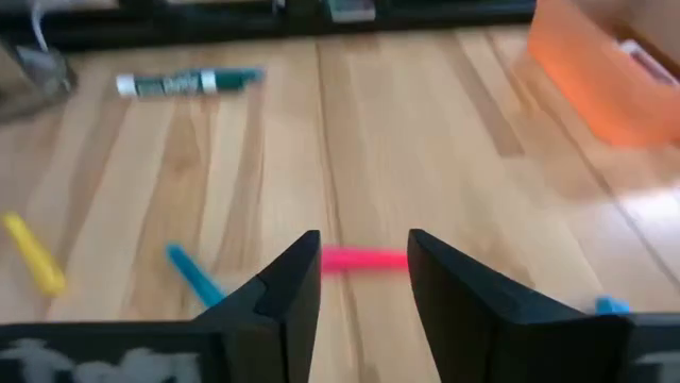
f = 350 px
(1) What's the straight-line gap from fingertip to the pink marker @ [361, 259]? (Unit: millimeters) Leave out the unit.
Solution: 120
